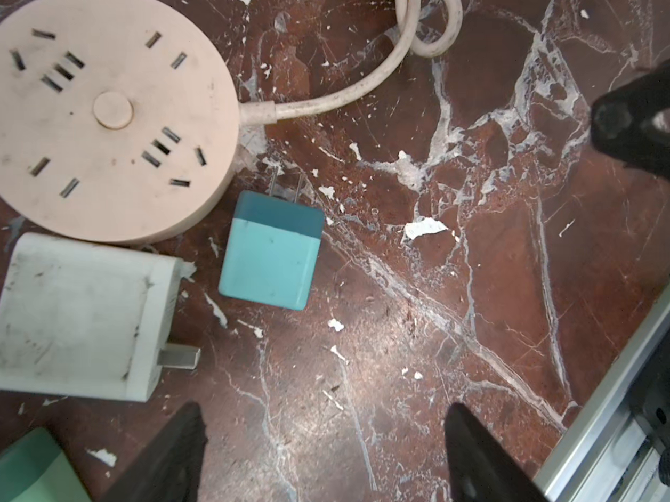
Input: If this photo were rotated a full 360 degrees, would the teal plug end up to the right or left of the pink round socket strip?
Output: right
Input: Suppose the pink round socket strip stays put and the gripper edges right from the camera's view. Does the gap between them shrink?
Output: no
